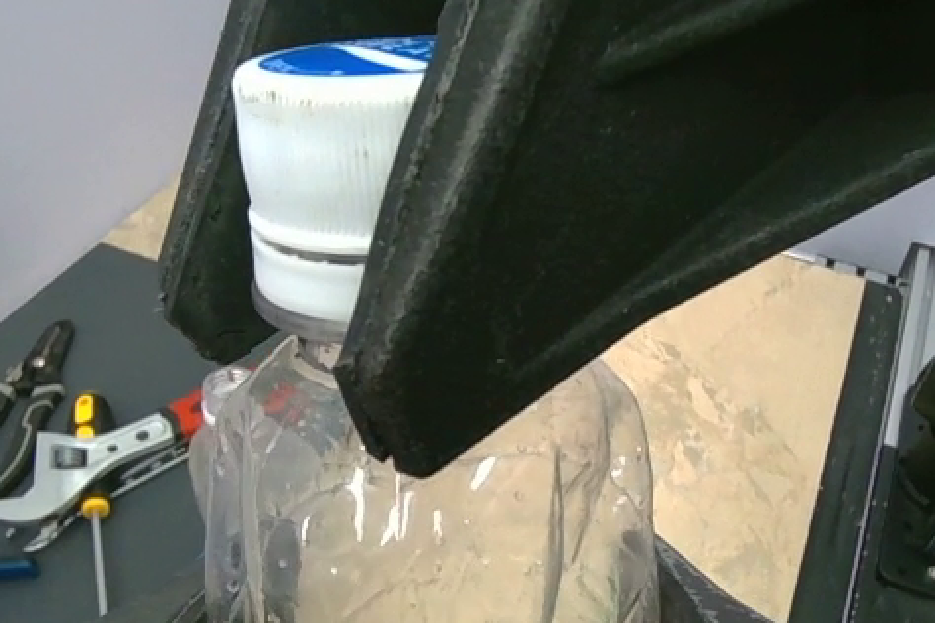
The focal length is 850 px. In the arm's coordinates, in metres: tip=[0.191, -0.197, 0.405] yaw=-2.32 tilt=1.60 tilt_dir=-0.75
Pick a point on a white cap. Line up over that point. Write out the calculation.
White cap: at (324, 97)
Spot straight below the gripper: (458, 542)
Offset right in the image ≈ -0.007 m
Offset up in the image ≈ -0.016 m (as if seen from straight overhead; perspective puts the point's pixel above the landing spot)
Image right, in the arm's axes = (cos(yaw), sin(yaw)) = (cos(-2.32), sin(-2.32)) = (-0.681, -0.732)
Image up, in the arm's axes = (-sin(yaw), cos(yaw)) = (0.732, -0.681)
Move = offset right * image right + offset up * image up = -0.007 * (-0.681, -0.732) + (-0.016) * (0.732, -0.681) = (-0.007, 0.016) m
New position = tip + move = (0.191, -0.197) + (-0.007, 0.016) = (0.184, -0.181) m
Length of the move = sqrt((-0.007)^2 + 0.016^2) = 0.017 m
Lined up to begin with (within 0.02 m)? 0.017 < 0.02, so yes
